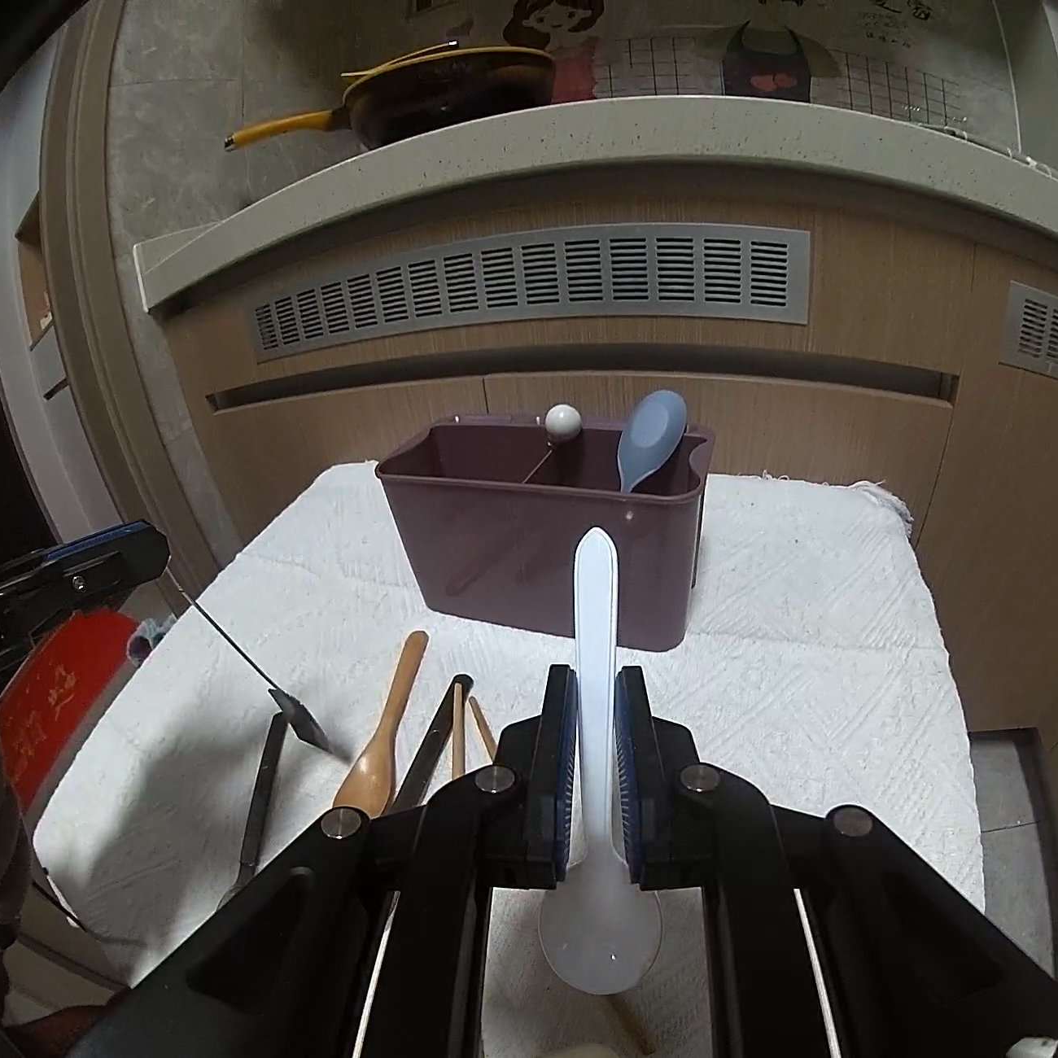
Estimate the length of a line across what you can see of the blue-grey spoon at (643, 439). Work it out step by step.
Actual size ≈ 3.3 cm
Endpoints: (622, 429), (672, 454)
Size in pixels = √((672 − 622)² + (454 − 429)²) = 56 px
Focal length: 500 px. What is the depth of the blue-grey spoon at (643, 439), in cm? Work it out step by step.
Distance = focal length × actual size / size in pixels = 500 × 3.3 / 56 = 29.5 cm
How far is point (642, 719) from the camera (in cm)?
10.0
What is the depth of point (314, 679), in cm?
28.5
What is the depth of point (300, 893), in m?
0.050
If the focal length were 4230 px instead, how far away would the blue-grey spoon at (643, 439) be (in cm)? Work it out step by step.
Distance = focal length × actual size / size in pixels = 4230 × 3.3 / 56 = 249.3 cm
